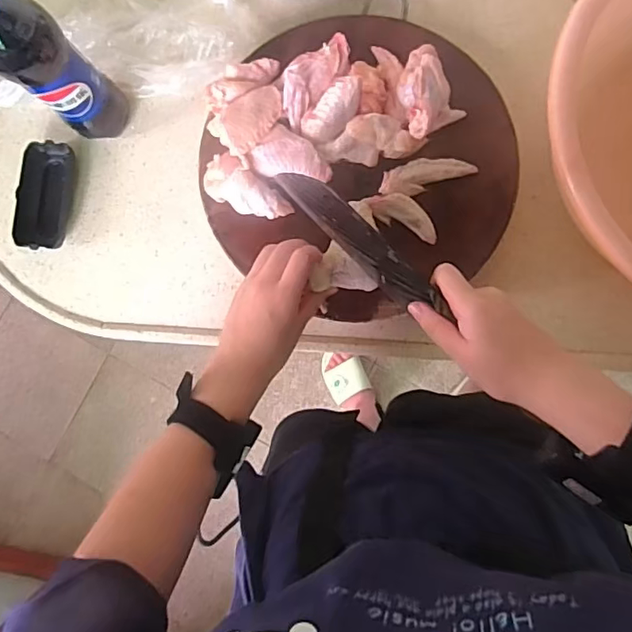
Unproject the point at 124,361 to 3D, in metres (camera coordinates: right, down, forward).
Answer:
(-0.495, 0.104, 1.371)

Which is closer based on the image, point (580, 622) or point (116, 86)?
point (580, 622)

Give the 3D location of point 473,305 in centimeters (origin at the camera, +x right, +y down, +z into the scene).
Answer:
(11.4, -1.1, 39.2)

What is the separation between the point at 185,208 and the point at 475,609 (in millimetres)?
429

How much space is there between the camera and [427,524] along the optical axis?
392 millimetres

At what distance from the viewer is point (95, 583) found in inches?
12.95

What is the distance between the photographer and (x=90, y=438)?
1.378m

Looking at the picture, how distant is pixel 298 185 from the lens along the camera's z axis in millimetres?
425

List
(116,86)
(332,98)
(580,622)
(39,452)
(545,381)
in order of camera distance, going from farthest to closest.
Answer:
1. (39,452)
2. (116,86)
3. (332,98)
4. (545,381)
5. (580,622)

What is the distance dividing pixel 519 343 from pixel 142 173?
0.404m

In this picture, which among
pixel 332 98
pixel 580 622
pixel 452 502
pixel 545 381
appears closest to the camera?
pixel 580 622

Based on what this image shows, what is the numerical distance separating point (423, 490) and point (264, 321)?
0.582 ft

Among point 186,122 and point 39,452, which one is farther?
point 39,452

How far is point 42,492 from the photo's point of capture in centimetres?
136.9

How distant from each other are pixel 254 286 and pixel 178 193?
18.1cm

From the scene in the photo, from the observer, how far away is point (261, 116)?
0.472m

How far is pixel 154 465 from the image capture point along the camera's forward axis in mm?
400

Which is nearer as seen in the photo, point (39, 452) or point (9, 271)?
point (9, 271)

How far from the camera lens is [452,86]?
50.0cm

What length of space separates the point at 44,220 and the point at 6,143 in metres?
0.100

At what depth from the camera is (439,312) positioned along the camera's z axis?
412mm

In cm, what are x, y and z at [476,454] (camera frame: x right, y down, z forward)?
(14.5, 12.1, 51.3)

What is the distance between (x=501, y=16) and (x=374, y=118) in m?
0.208
